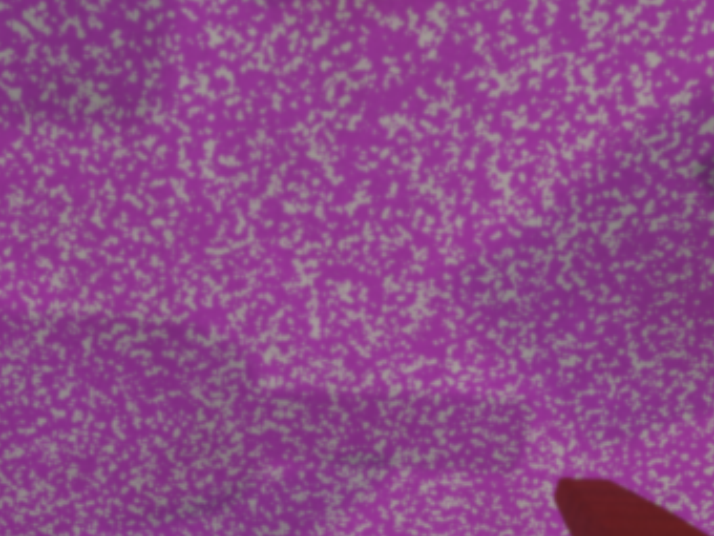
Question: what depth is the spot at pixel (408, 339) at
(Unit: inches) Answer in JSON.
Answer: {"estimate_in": 4.2}

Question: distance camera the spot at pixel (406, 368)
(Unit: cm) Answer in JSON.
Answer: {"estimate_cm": 10.9}

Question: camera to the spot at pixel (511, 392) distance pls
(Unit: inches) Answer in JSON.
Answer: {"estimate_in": 4.4}

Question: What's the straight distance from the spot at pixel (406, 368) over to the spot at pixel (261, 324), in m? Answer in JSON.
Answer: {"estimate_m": 0.023}

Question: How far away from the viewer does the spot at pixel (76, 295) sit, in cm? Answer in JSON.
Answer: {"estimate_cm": 10.1}

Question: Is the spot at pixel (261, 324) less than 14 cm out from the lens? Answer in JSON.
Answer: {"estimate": true}

